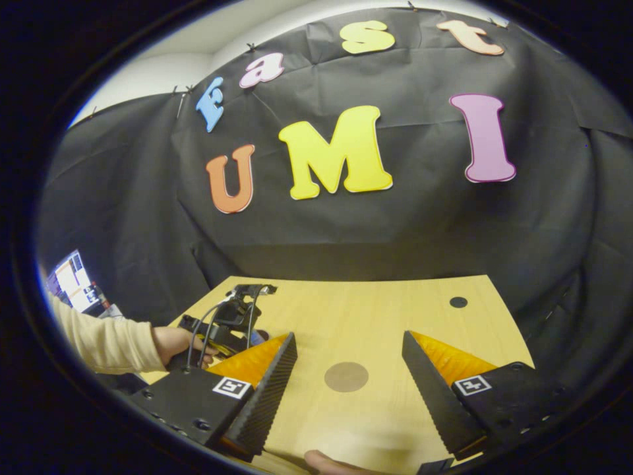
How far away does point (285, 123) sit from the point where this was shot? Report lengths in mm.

660 millimeters

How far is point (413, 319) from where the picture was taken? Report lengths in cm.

46.9 centimeters

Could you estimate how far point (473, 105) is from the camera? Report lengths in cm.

35.2 centimeters

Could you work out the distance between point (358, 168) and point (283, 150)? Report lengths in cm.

29.2 centimeters

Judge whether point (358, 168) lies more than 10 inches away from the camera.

yes

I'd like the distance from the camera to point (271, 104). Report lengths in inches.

26.0 inches

